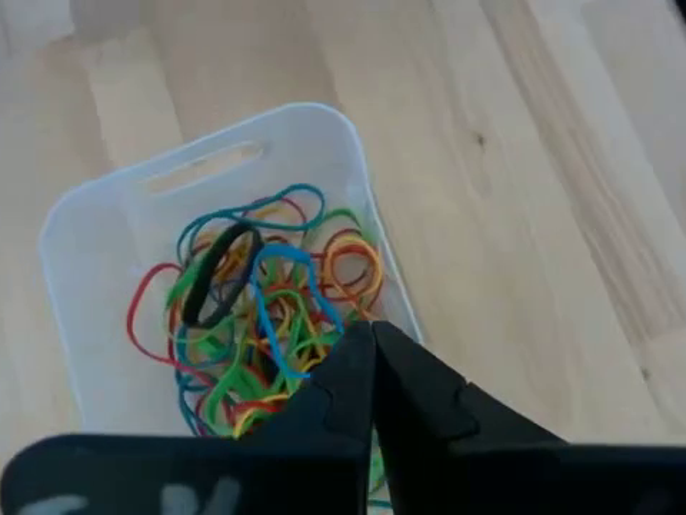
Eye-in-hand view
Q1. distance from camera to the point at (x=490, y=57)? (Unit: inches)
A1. 10.4 inches.

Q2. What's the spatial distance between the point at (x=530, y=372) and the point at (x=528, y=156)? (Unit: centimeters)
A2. 11.4 centimeters.

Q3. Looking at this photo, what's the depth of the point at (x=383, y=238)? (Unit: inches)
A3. 10.0 inches.

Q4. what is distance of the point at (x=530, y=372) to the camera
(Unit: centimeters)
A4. 24.1 centimeters.

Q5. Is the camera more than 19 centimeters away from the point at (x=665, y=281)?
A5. Yep.

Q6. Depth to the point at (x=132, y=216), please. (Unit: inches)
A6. 10.5 inches.

